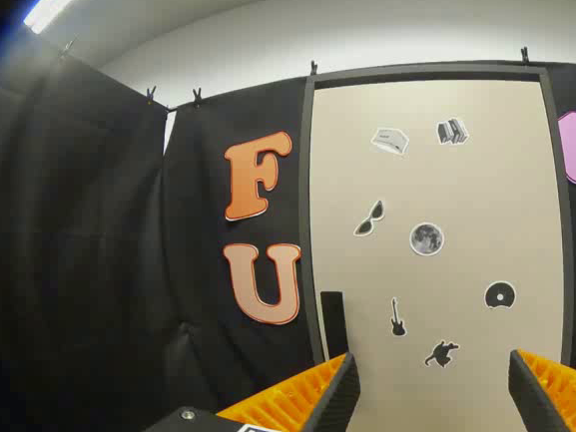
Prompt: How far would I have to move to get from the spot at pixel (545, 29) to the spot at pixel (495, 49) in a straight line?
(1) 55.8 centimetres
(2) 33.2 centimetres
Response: (2) 33.2 centimetres

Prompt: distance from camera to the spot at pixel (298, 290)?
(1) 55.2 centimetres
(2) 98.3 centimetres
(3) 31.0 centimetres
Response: (2) 98.3 centimetres

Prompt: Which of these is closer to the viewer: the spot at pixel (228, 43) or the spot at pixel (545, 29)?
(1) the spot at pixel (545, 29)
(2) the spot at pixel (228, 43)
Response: (1) the spot at pixel (545, 29)

